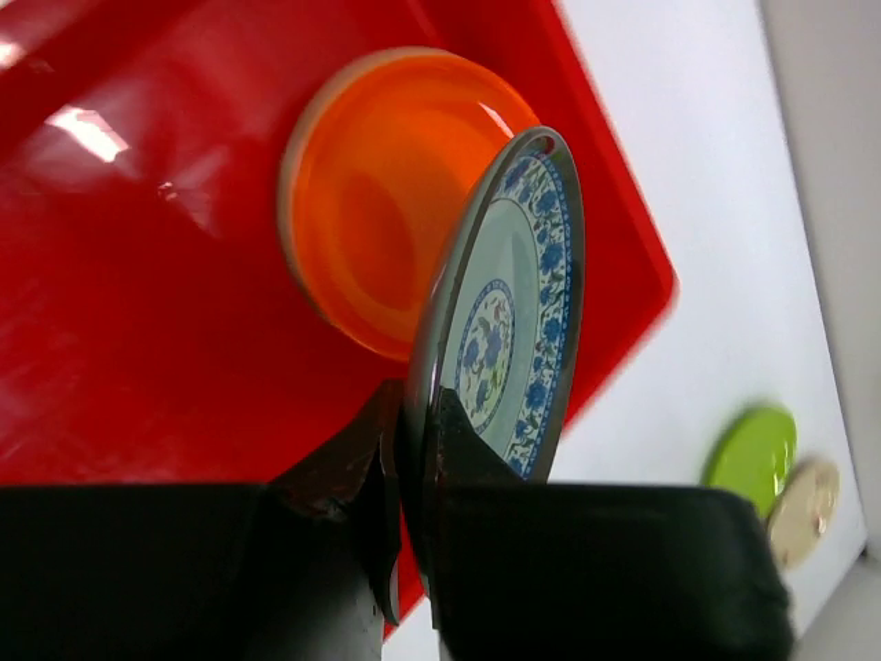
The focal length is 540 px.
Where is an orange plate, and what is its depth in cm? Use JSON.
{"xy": [379, 193], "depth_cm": 26.2}
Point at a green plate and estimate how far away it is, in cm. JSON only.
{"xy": [750, 462], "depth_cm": 58.0}
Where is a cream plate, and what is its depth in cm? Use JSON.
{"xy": [805, 510], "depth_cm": 68.7}
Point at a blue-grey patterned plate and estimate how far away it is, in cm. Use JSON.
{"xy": [521, 310], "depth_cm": 20.6}
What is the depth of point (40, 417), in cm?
24.1
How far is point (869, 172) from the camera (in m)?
0.445
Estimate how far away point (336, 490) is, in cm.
7.6
